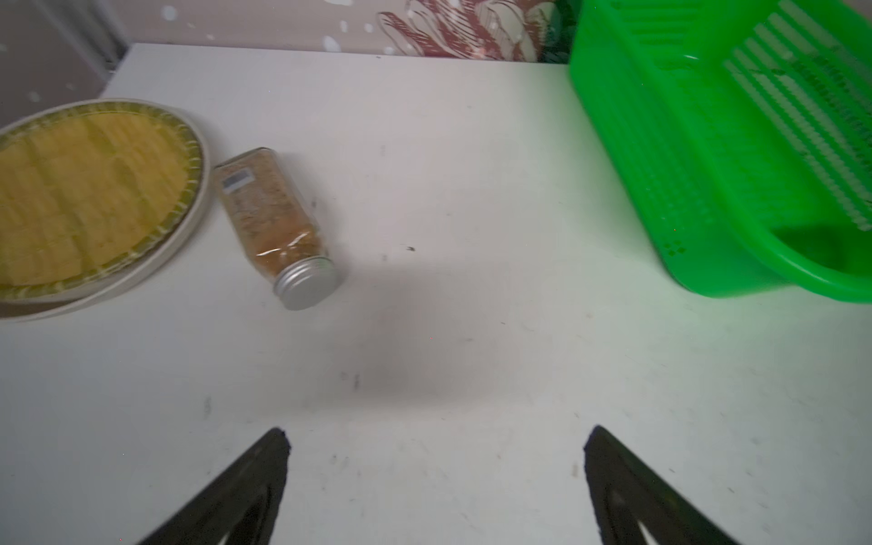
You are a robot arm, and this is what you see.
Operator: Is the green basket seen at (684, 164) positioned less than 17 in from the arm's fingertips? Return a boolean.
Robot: true
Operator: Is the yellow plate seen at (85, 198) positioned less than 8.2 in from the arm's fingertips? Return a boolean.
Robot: false
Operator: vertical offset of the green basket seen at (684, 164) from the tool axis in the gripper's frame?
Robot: up: 2.0 in
